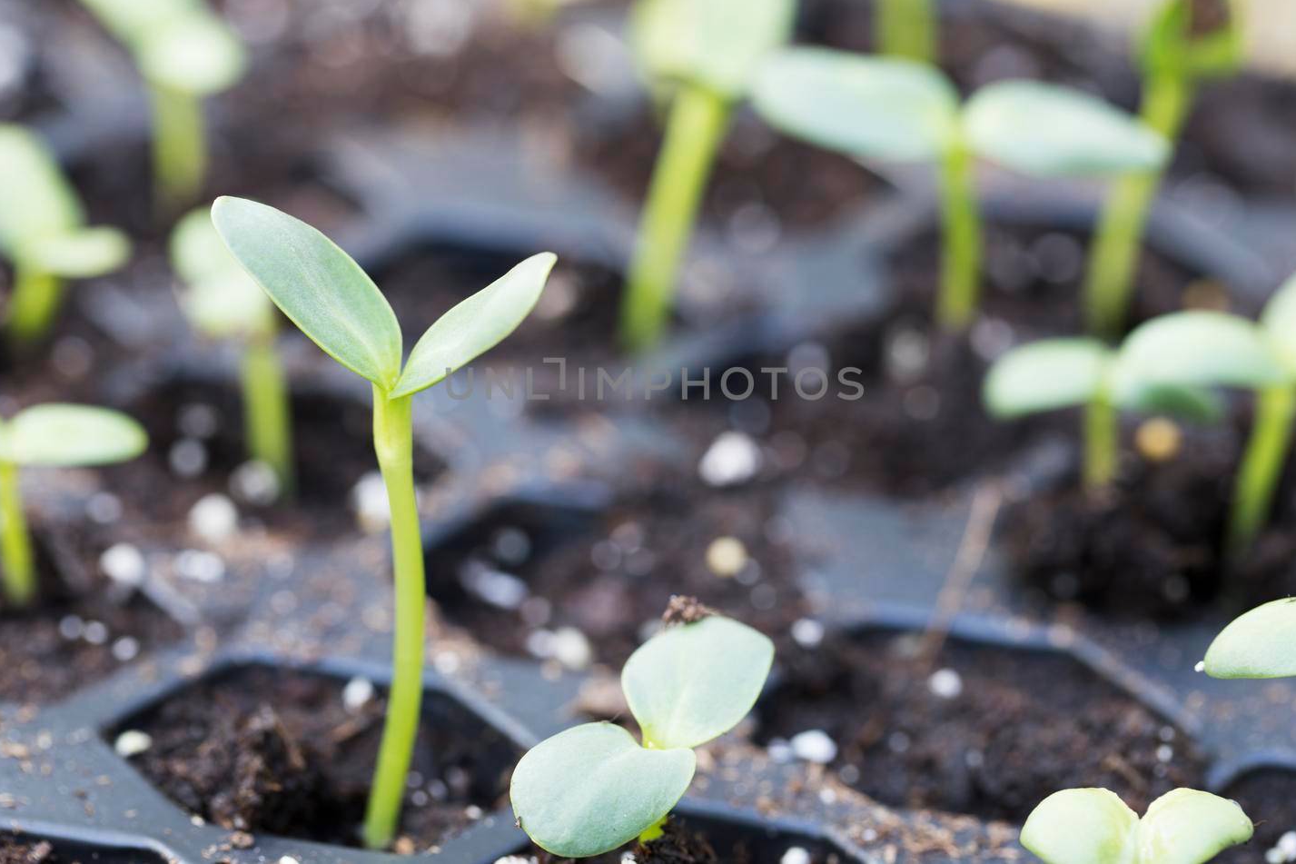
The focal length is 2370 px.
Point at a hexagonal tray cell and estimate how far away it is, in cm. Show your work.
Pixel: (967, 725)
Edge pixels: (766, 699), (1202, 755)
Apparent size = sqrt((1202 - 766)^2 + (755 - 699)^2) = 440 px
Real size ≈ 4.1 cm
Distance = focal length * real size / apparent size = 2370 * 4.1 / 440 = 22.1 cm
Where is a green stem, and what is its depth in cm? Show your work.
Pixel: (403, 617)
Edge pixels: (381, 849), (403, 399)
Apparent size = sqrt((403 - 381)^2 + (849 - 399)^2) = 451 px
Real size ≈ 3.7 cm
Distance = focal length * real size / apparent size = 2370 * 3.7 / 451 = 19.4 cm
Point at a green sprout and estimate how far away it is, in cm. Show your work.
Pixel: (396, 384)
Edge pixels: (331, 241), (391, 839)
Apparent size = sqrt((391 - 331)^2 + (839 - 241)^2) = 601 px
Real size ≈ 4.6 cm
Distance = focal length * real size / apparent size = 2370 * 4.6 / 601 = 18.1 cm
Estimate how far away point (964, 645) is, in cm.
23.2
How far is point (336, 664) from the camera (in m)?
0.22
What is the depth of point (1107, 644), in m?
0.23
